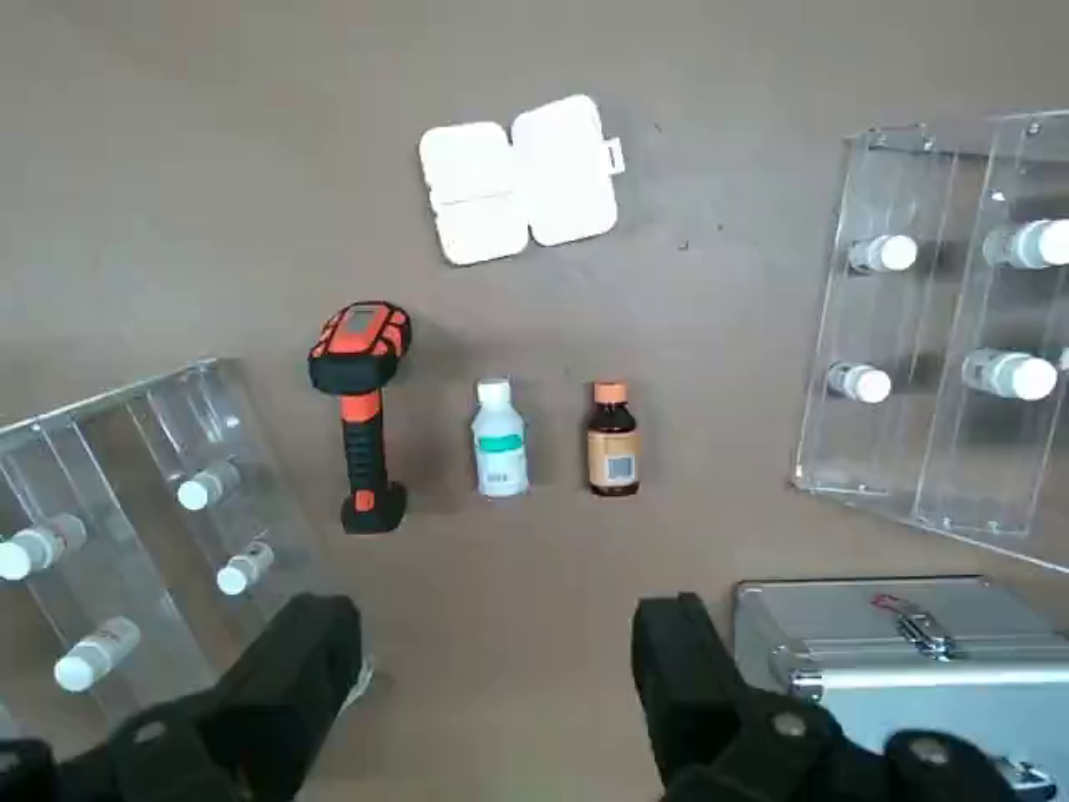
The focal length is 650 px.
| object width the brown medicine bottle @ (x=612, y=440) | 47 millimetres |
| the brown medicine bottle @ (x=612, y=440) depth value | 560 millimetres |
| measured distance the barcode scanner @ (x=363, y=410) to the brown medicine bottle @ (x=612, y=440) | 210 millimetres |
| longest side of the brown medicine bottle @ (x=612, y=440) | 100 millimetres |
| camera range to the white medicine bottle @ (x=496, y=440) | 559 millimetres |
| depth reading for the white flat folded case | 541 millimetres |
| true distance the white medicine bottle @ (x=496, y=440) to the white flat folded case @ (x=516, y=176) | 224 millimetres |
